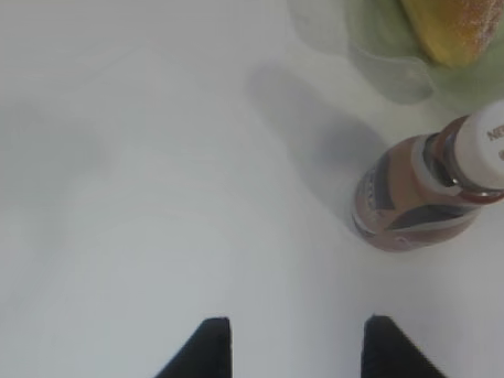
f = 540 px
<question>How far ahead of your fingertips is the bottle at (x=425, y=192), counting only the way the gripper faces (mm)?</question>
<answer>135</answer>
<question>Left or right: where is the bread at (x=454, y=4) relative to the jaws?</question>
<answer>right</answer>
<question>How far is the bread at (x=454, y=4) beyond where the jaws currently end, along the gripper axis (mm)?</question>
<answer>247</answer>
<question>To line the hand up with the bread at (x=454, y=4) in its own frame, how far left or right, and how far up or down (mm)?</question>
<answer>96 right, 72 up</answer>
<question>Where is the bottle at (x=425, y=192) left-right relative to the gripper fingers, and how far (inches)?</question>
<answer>2.4 right</answer>
